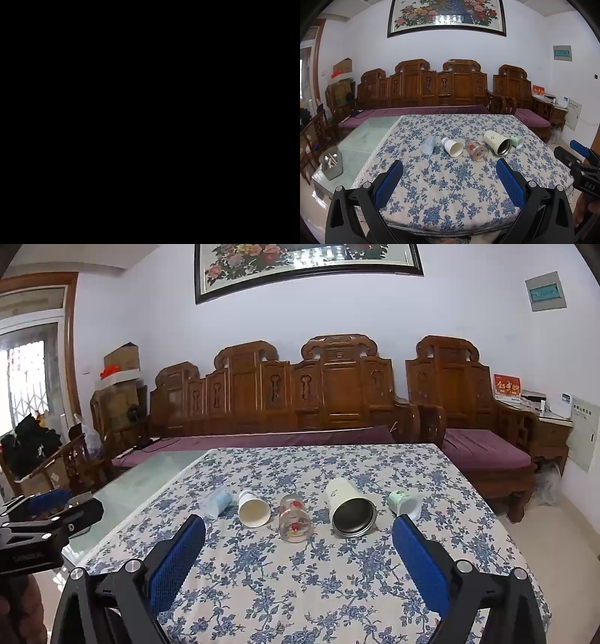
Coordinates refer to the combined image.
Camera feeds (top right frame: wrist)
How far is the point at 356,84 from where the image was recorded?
1.47 m

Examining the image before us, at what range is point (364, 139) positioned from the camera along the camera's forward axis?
0.59 meters

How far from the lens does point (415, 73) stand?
144.1 centimetres

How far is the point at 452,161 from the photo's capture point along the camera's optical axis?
463mm

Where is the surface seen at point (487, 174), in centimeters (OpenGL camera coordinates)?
(14.0, -17.7, -39.3)

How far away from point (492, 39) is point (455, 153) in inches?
67.53

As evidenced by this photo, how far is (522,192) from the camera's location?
60 mm

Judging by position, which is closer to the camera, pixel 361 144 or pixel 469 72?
pixel 361 144

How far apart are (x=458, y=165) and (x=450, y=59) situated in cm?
145.7

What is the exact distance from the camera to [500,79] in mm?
1469

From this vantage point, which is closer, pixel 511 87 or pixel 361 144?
pixel 361 144

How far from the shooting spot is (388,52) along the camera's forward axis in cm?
131.0

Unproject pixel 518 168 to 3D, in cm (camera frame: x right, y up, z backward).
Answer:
(28.8, -17.3, -40.2)

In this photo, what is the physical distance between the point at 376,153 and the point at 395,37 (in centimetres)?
173.4

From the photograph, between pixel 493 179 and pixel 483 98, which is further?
pixel 483 98

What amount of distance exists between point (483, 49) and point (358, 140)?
1787 mm

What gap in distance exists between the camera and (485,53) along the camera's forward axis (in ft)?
4.44
